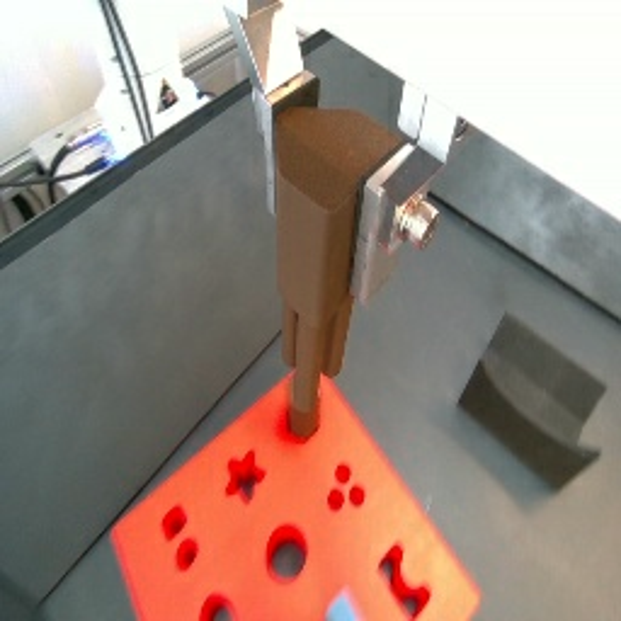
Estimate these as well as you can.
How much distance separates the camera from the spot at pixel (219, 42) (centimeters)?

It's roughly 90.3cm from the lens.

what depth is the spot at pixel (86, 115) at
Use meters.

About 0.724m.

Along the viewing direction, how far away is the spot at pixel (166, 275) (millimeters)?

The camera is 415mm from the spot at pixel (166, 275).

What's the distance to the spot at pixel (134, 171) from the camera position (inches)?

Approximately 17.3in.

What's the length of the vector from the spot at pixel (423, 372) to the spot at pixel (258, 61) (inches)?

roughly 16.0in

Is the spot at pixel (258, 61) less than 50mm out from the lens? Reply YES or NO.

NO

